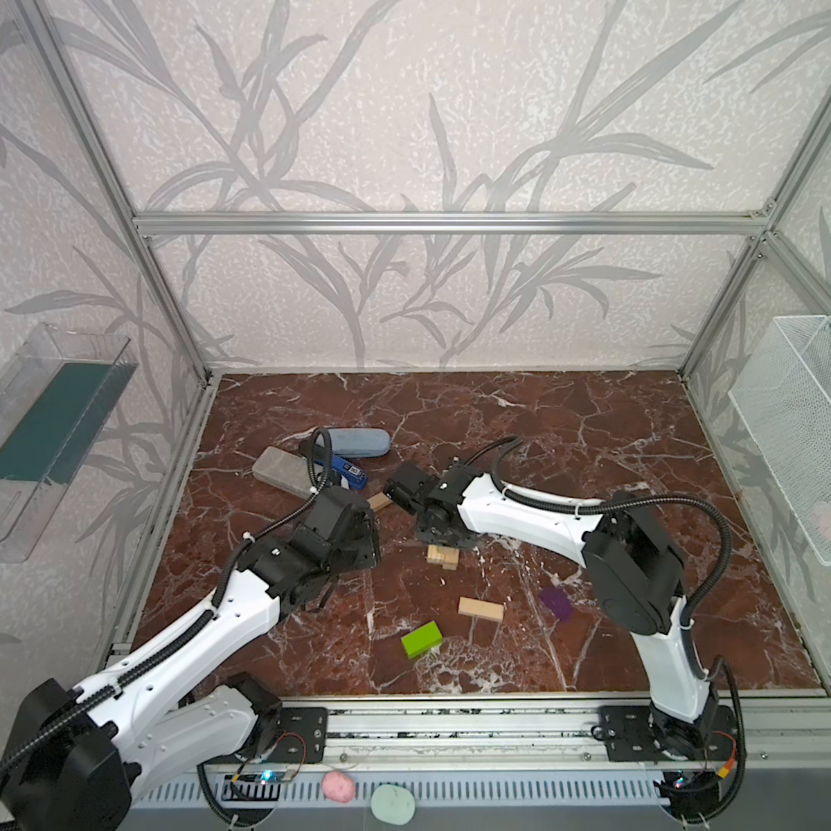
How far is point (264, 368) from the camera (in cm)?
127.7
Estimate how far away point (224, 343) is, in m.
1.220
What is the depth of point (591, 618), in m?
0.868
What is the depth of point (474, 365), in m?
1.278
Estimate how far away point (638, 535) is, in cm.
56.6
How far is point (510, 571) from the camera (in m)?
0.920
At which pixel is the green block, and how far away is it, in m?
(425, 638), 0.826 m
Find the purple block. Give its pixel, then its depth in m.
(562, 606), 0.879 m
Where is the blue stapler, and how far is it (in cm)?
(315, 452), 103.9 cm
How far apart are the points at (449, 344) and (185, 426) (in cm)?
65.5
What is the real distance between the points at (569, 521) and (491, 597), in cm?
39.8
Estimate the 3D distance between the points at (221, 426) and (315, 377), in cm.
24.4
